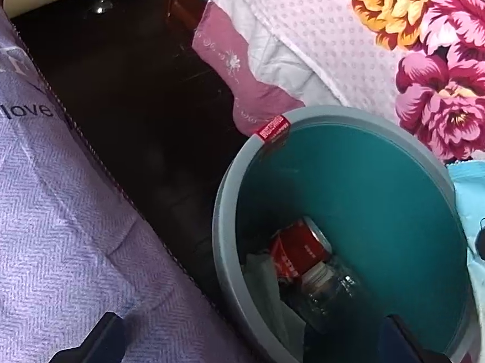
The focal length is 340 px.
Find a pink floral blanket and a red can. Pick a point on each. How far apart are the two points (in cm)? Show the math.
Pink floral blanket: pixel (407, 21), depth ≈ 26.3 cm
Red can: pixel (300, 246), depth ≈ 38.1 cm
Difference in the image plane ≈ 24.4 cm
Depth difference = 38.1 − 26.3 = 11.8 cm
Total distance = √(difference in the image plane² + depth difference²) = √(24.4² + 11.8²) = 27.1 cm
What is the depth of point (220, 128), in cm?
80.6
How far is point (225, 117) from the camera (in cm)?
81.8
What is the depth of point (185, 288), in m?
0.15
